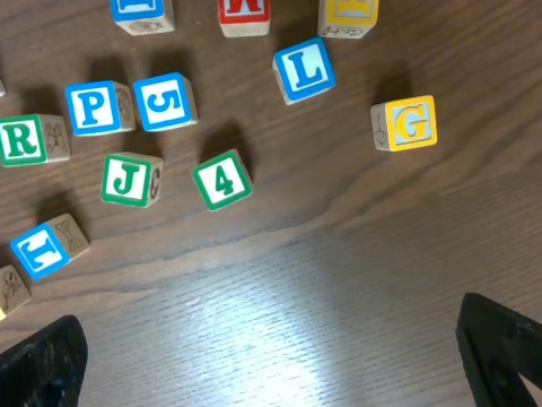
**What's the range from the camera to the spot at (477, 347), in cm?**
9 cm or so.

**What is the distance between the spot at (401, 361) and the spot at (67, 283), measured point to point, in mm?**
264 mm or so.

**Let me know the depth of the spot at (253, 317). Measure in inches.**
Looks like 11 in.

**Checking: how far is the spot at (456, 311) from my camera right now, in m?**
Looks like 0.28 m.

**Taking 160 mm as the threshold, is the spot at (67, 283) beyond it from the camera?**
yes

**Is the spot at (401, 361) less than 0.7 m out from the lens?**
yes

